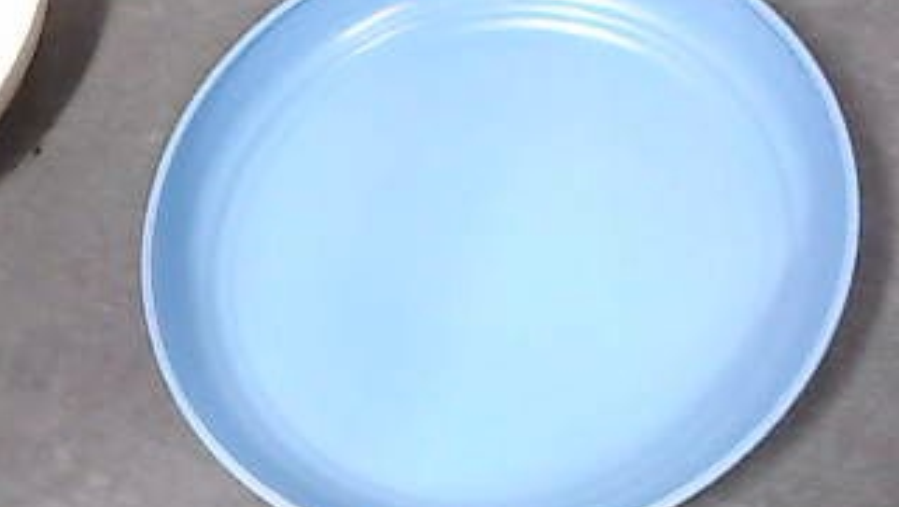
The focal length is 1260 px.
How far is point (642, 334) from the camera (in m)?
0.35
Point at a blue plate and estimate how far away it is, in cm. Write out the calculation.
Position in the image: (508, 236)
Opposite edges: (141, 240), (858, 240)
Apparent size = 858 - 141 = 717 px
Actual size ≈ 19.9 cm
Distance = focal length · actual size / apparent size = 1260 · 19.9 / 717 = 35.0 cm
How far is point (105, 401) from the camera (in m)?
0.39
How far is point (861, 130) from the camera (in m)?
0.37
